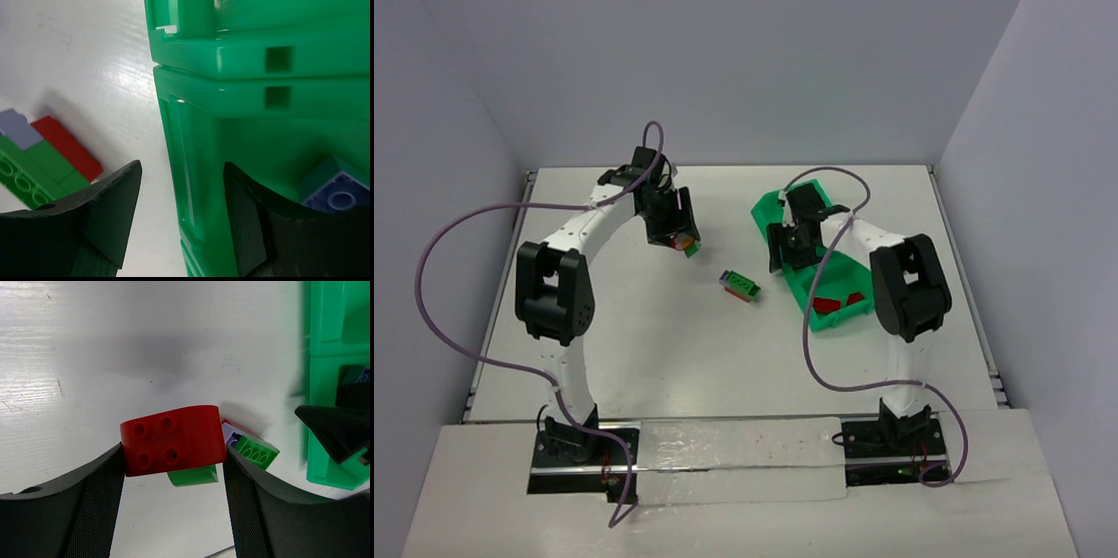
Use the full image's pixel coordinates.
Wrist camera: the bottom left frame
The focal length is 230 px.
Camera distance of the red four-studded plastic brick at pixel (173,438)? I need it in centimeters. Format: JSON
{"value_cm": 11.7}

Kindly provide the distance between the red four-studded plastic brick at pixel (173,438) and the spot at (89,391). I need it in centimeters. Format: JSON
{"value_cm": 12.6}

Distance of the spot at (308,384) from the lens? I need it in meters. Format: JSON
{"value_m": 0.313}

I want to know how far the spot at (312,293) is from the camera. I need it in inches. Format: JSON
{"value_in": 9.1}

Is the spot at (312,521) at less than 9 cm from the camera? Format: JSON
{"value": true}

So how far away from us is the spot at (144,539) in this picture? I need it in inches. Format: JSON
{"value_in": 13.5}

